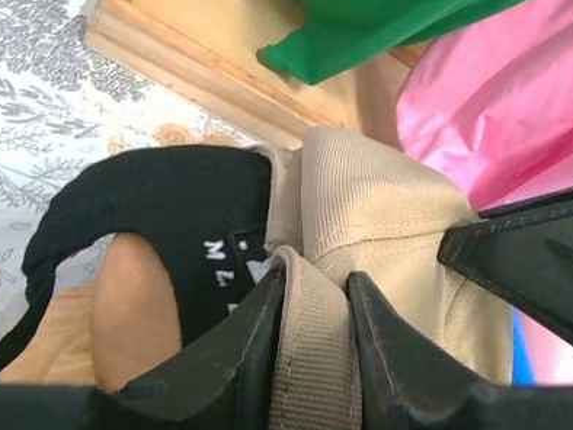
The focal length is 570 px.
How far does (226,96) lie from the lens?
18.61 inches

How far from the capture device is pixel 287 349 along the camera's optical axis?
11.5 centimetres

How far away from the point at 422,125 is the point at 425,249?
0.365m

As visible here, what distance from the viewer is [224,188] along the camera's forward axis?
0.622 ft

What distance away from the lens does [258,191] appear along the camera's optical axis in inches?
7.48

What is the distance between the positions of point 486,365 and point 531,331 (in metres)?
0.231

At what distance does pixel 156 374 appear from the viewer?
0.281 ft

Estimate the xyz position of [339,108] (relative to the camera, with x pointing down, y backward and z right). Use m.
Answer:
(-0.110, -0.580, 0.055)

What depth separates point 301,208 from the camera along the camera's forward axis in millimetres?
175

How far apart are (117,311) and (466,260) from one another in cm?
11.3

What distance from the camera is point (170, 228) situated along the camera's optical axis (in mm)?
180

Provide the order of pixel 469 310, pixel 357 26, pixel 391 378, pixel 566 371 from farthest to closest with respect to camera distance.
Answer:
pixel 357 26, pixel 566 371, pixel 469 310, pixel 391 378

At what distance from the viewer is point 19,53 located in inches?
16.73

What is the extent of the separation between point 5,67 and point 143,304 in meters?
0.315

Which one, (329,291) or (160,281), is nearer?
(329,291)

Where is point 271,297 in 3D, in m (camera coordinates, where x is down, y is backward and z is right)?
(0.018, -0.126, -0.003)

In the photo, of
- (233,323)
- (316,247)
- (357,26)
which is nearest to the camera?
(233,323)

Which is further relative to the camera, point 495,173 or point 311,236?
point 495,173

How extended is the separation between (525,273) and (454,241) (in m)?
0.025

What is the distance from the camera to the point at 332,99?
579 mm

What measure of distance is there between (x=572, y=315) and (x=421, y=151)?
13.93 inches

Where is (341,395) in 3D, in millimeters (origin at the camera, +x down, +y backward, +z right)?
(36, -112, 11)
